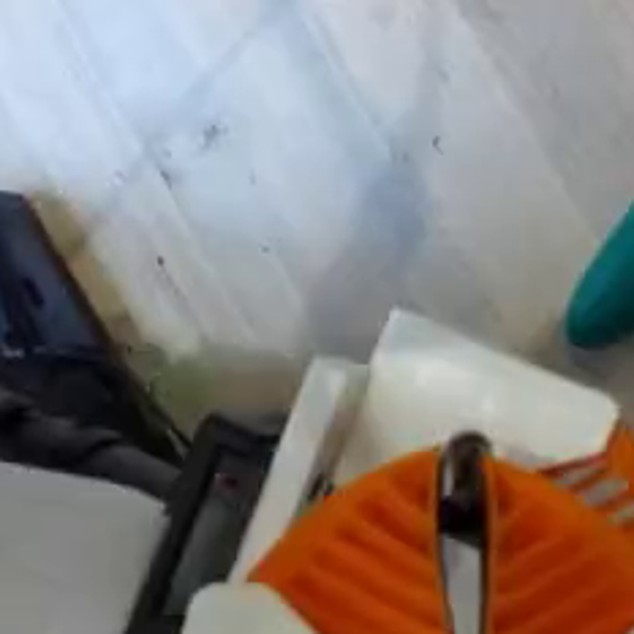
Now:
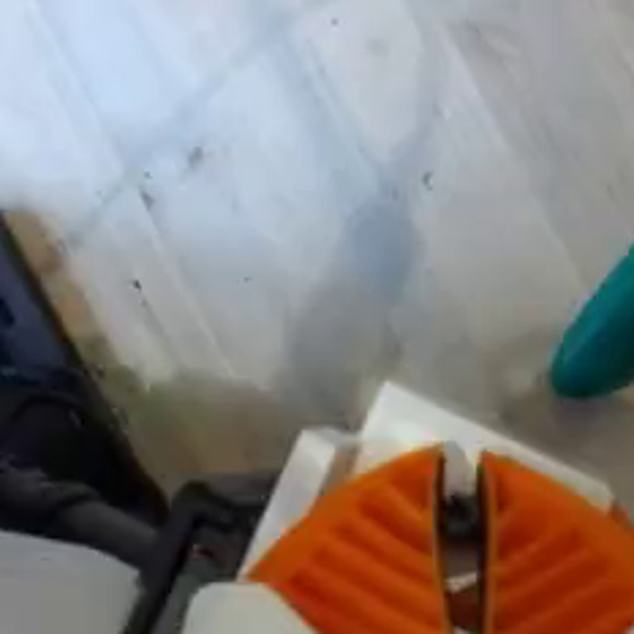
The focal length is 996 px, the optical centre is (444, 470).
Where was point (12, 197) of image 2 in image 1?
[36, 182]
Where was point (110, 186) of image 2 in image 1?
[130, 166]
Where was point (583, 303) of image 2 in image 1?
[595, 254]
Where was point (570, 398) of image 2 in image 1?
[584, 347]
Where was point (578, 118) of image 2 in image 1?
[582, 72]
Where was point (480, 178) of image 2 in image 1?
[488, 137]
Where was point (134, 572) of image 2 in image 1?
[160, 505]
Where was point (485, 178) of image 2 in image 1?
[494, 137]
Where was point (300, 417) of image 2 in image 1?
hidden
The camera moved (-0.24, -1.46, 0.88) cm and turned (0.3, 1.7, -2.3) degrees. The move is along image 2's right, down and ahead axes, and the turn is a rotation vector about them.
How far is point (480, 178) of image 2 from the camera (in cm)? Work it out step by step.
Match in image 1: (488, 137)
Lens distortion: small
Without the rotation = (488, 137) rotated by (-0.3, -1.7, 2.3) degrees = (472, 145)
Disparity in y = 145 - 178 = -33 px
Pixels from centre = 145 - 470 = -325 px
Depth = (focal length * move down - pixels from centre * move ahead) / disparity = (996 * (-1.46) - (-325) * 0.88) / (-33) = (-1454.16 - (-286)) / (-33) = -1168.16 / (-33) = 35.4 cm
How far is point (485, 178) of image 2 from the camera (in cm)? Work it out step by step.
Match in image 1: (494, 137)
Lens distortion: small
Without the rotation = (494, 137) rotated by (-0.3, -1.7, 2.3) degrees = (478, 145)
Disparity in y = 145 - 178 = -33 px
Pixels from centre = 145 - 470 = -325 px
Depth = (focal length * move down - pixels from centre * move ahead) / disparity = (996 * (-1.46) - (-325) * 0.88) / (-33) = (-1454.16 - (-286)) / (-33) = -1168.16 / (-33) = 35.4 cm
